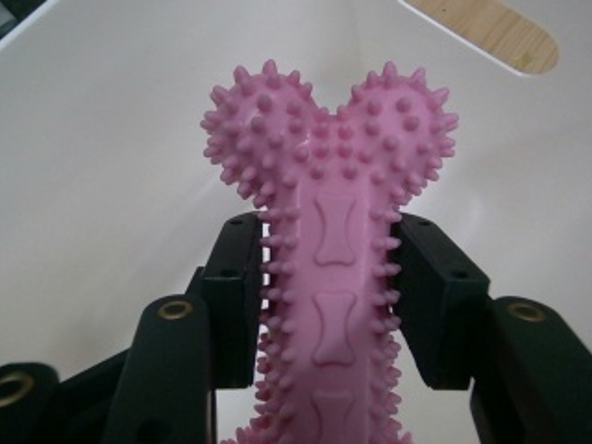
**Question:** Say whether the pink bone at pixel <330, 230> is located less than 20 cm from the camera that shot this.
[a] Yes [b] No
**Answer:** a

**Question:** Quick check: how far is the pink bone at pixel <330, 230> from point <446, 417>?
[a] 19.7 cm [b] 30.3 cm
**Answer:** a

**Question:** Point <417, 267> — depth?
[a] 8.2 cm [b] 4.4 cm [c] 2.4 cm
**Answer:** a

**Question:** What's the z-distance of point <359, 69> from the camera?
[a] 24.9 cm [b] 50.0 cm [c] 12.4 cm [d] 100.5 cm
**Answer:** a

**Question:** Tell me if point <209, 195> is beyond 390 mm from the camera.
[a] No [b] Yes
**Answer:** a

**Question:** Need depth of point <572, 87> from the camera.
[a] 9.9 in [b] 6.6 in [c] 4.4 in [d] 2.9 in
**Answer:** b

